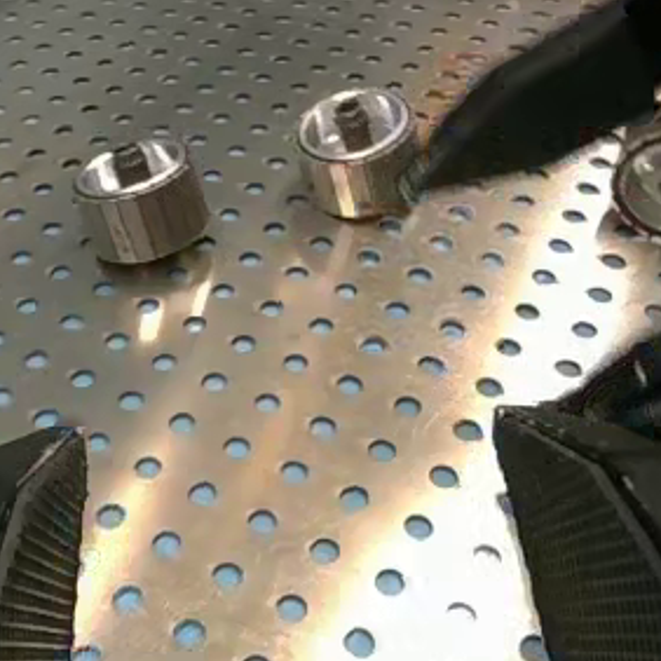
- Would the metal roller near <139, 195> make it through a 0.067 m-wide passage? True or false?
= True
